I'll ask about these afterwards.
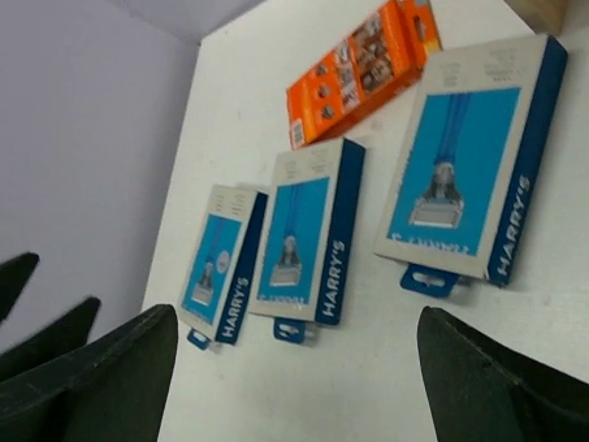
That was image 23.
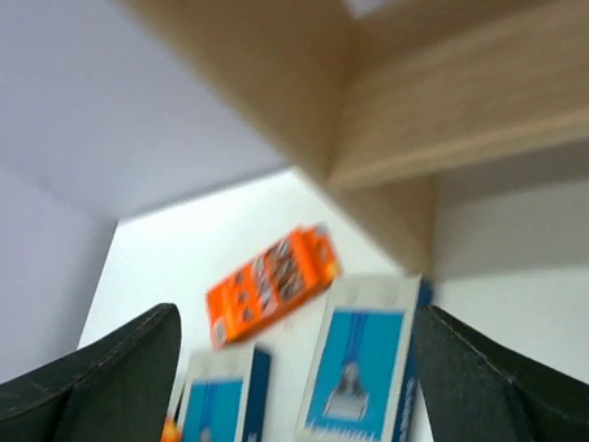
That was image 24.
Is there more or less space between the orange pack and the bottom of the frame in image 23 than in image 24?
More.
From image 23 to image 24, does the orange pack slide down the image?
Yes.
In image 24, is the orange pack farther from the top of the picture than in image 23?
Yes.
